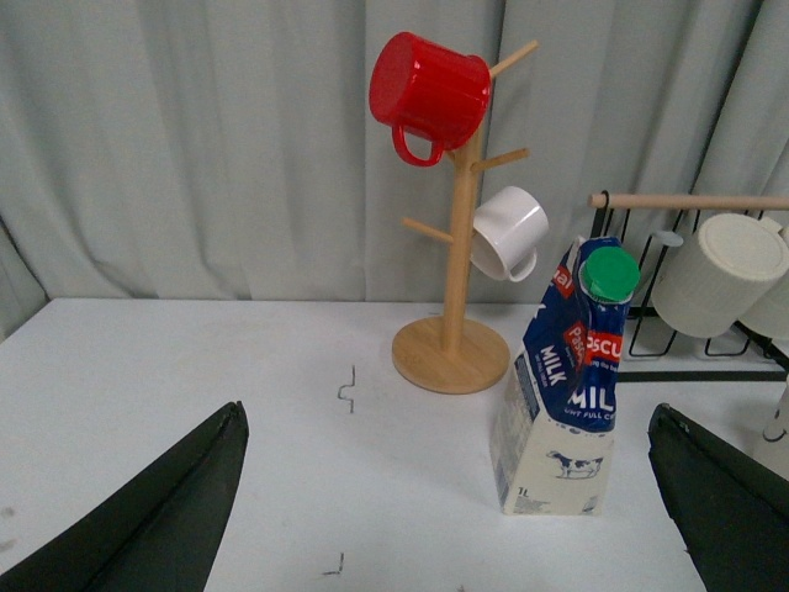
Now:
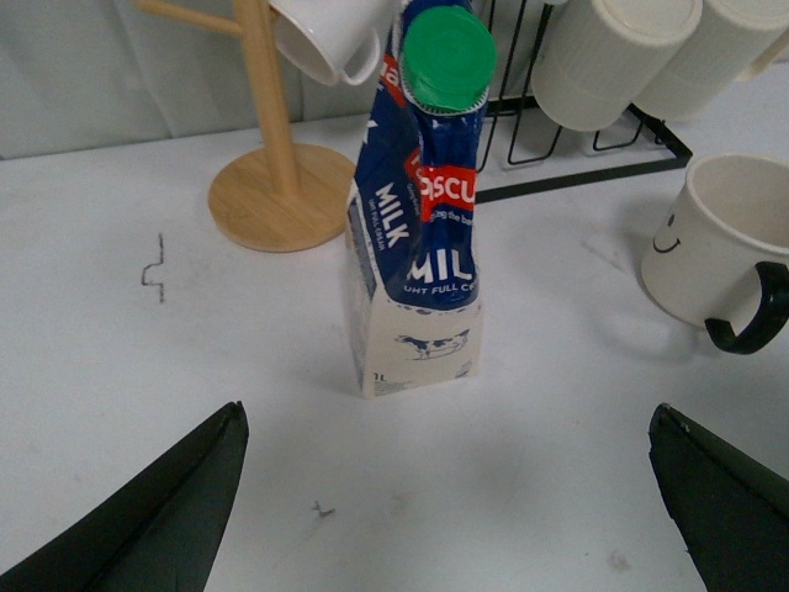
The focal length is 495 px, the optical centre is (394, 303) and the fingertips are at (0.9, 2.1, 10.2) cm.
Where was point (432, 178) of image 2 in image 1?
[593, 338]
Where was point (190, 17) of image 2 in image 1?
[427, 231]
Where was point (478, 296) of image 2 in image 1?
[614, 429]
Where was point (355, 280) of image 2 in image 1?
[516, 411]
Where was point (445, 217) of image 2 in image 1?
[598, 366]
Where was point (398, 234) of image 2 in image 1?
[558, 378]
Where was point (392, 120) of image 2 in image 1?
[558, 305]
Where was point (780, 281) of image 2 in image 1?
out of view
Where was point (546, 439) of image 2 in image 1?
[664, 582]
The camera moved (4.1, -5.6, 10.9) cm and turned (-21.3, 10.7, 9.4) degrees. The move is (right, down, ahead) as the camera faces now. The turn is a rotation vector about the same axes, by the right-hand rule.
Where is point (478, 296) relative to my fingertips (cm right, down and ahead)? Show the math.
In image 1: (614, 429)
Lens distortion: small
Corrected for the turn = (614, 429) rotated by (21.3, -10.7, -9.4) degrees = (510, 213)
Shift in y = 213 - 296 = -83 px
Pixels from centre = 213 - 303 = -90 px
Depth = (focal length * move down - pixels from centre * move ahead) / shift = (495 * (-5.6) - (-90) * 10.9) / (-83) = (-2772 - (-981)) / (-83) = -1791 / (-83) = 21.6 cm
Right of the camera = (x - centre x) * depth / focal length = (478 - 394) * 21.6 / 495 = 3.7 cm
Down from the camera = (y - centre y) * depth / focal length = (296 - 303) * 21.6 / 495 = -0.3 cm
Offset = (right, down, depth) - fingertips = (3.7, -0.3, 21.6) - (0.9, 2.1, 10.2) = (2.8, -2.4, 11.4) cm
If I closed now, would that point be between the fingertips? no
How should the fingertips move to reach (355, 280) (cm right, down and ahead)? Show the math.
In image 1: (516, 411)
Lens distortion: small
Corrected for the turn = (516, 411) rotated by (21.3, -10.7, -9.4) degrees = (421, 211)
Shift in y = 211 - 280 = -69 px
Pixels from centre = 211 - 303 = -92 px
Depth = (focal length * move down - pixels from centre * move ahead) / shift = (495 * (-5.6) - (-92) * 10.9) / (-69) = (-2772 - (-1002.8)) / (-69) = -1769.2 / (-69) = 25.6 cm
Right of the camera = (x - centre x) * depth / focal length = (355 - 394) * 25.6 / 495 = -2.0 cm
Down from the camera = (y - centre y) * depth / focal length = (280 - 303) * 25.6 / 495 = -1.2 cm
Offset = (right, down, depth) - fingertips = (-2.0, -1.2, 25.6) - (0.9, 2.1, 10.2) = (-2.9, -3.3, 15.4) cm
If I closed now, would that point be between the fingertips? no
